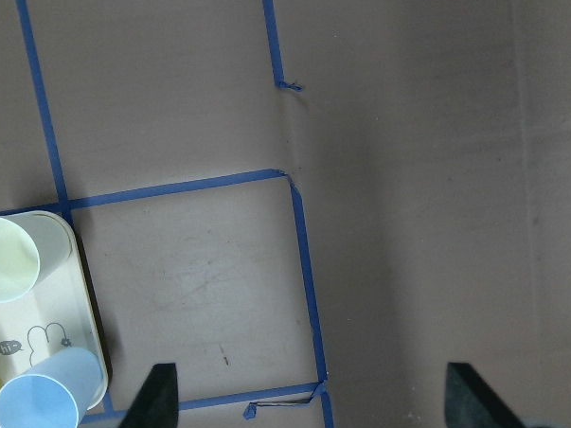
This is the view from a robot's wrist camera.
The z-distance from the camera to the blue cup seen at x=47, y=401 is 45 centimetres.
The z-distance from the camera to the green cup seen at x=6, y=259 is 45 centimetres.
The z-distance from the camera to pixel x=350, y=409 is 49 centimetres.
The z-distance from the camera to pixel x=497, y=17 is 43 centimetres.
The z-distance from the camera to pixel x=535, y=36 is 44 centimetres.
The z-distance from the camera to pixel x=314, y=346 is 48 centimetres.
